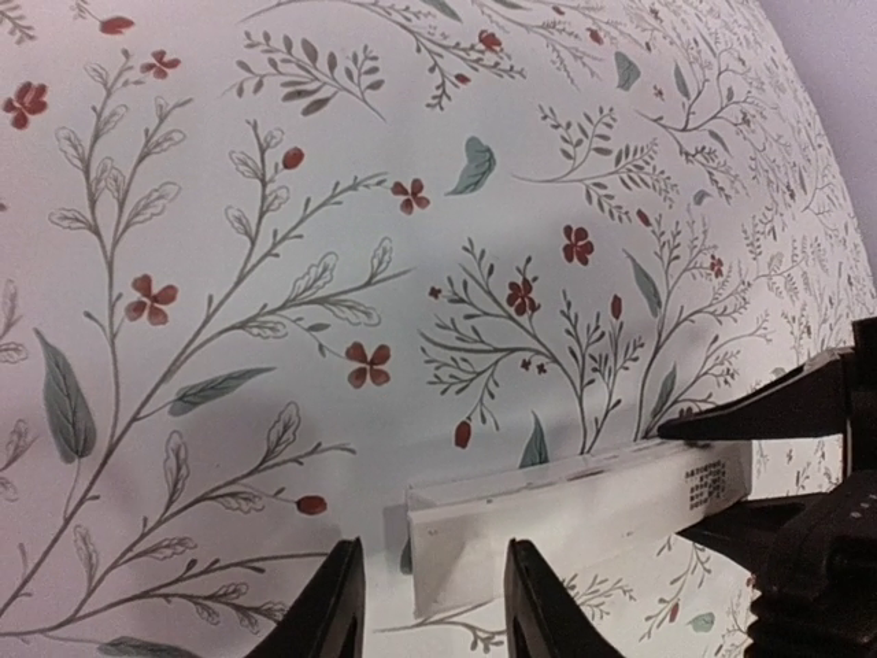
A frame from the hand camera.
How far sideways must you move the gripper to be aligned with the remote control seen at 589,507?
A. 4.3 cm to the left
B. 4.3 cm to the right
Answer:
B.
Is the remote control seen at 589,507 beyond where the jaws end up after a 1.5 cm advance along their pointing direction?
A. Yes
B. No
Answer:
A.
